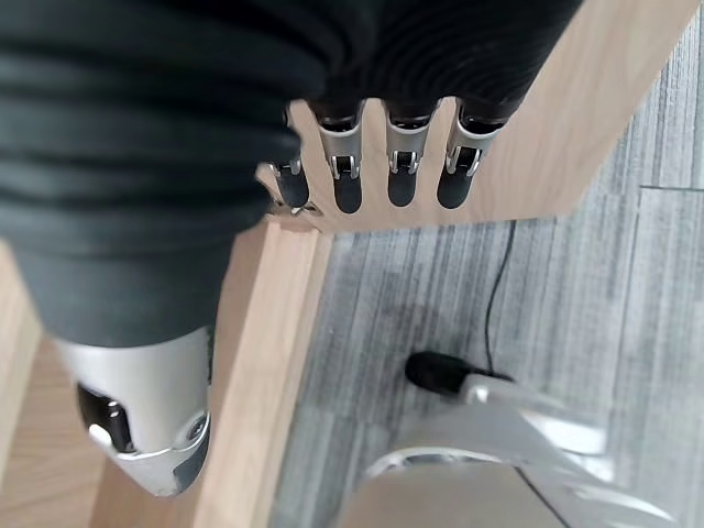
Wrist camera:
Q1. Compared with pixel x=653, y=208, is pixel x=131, y=413 closer to the camera? Yes or no?
A1. yes

Q2. Compare the depth of pixel x=666, y=283 and pixel x=317, y=89. Which is farther?
A2. pixel x=666, y=283

Q3. What distance is pixel x=67, y=360 from the camera at?
A3. around 6.5 centimetres

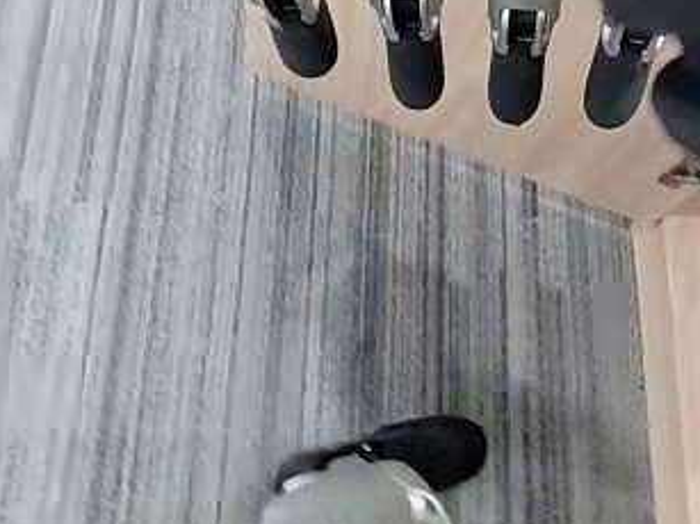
Q4. Compared with pixel x=596, y=427, is pixel x=525, y=42 closer to the camera? Yes or no?
A4. yes

Q5. What distance is pixel x=256, y=361 from the camera at?
A5. around 63.7 centimetres

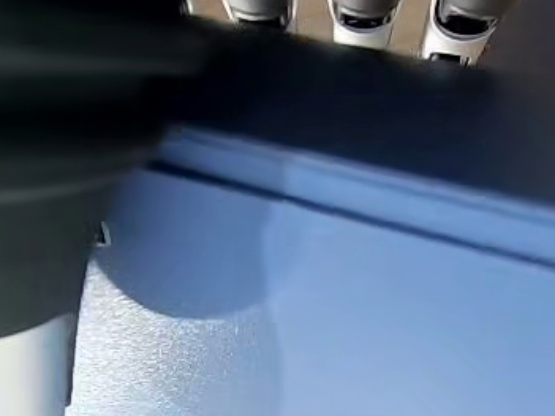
Q6. Compared with pixel x=437, y=344, is pixel x=30, y=250 closer to the camera? Yes or no?
A6. yes

Q7. What distance is pixel x=343, y=211 from the camera at?
A7. around 7.8 centimetres

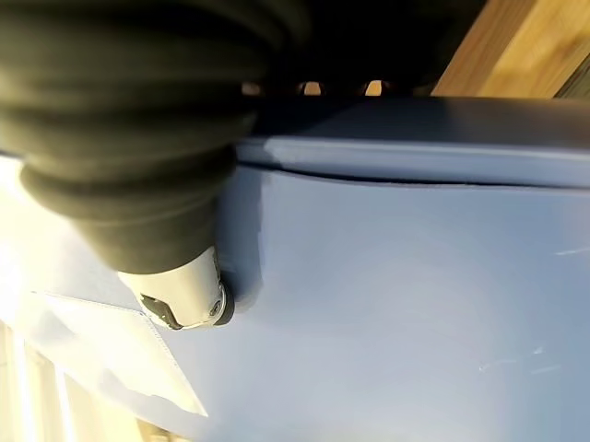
Q8. Compared with pixel x=39, y=238, is pixel x=556, y=189 closer to the camera? Yes or no?
A8. yes

Q9. What distance is pixel x=107, y=323 from the camera at?
A9. around 19.7 centimetres

